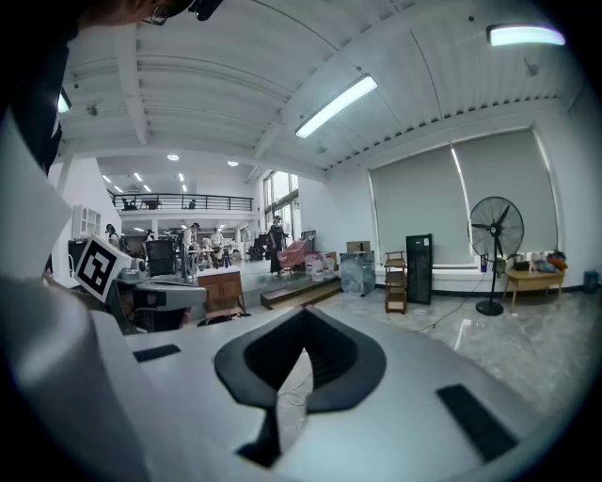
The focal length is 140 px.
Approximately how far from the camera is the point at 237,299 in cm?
209.6

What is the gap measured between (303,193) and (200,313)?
13.498ft

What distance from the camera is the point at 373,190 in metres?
2.877

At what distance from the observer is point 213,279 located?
5.732 ft

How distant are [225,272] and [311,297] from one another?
149.0 cm

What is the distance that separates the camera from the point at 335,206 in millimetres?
3545

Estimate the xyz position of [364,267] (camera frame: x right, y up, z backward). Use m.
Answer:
(1.101, -0.529, -2.456)

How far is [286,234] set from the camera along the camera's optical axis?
4.245 m

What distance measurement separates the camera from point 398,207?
8.169 feet

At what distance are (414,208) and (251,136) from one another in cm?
318.6

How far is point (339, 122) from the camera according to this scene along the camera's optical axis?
186.6 cm

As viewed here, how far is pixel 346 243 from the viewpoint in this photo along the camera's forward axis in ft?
10.924

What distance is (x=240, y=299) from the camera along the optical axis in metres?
2.134

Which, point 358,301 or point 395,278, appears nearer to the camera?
point 395,278

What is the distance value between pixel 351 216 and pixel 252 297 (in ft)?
8.858

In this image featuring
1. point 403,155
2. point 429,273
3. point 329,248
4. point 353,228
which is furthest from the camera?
point 329,248

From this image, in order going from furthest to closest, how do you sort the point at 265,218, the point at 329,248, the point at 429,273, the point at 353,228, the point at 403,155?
the point at 265,218 → the point at 329,248 → the point at 353,228 → the point at 403,155 → the point at 429,273

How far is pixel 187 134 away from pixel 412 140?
378.3 centimetres

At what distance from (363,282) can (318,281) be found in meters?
0.980

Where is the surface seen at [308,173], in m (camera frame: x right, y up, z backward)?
(0.092, 1.574, -3.250)

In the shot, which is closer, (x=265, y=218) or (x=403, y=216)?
(x=403, y=216)

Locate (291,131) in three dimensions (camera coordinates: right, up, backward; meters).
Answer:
(-0.217, 1.782, -2.022)
